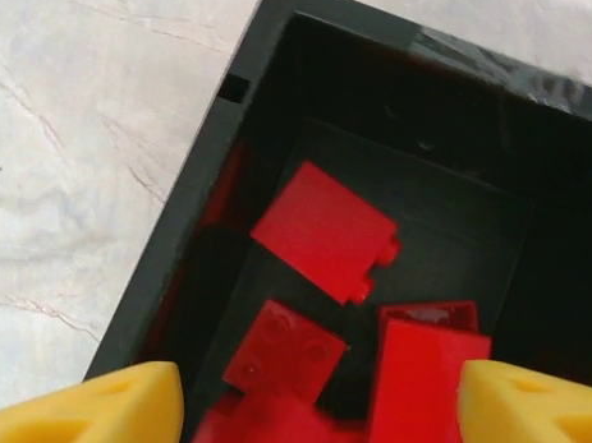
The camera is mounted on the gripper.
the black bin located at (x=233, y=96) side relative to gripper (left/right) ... left
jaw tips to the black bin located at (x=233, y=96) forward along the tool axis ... 58mm
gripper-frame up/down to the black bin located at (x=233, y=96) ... up by 40mm
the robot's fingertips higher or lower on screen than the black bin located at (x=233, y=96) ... lower
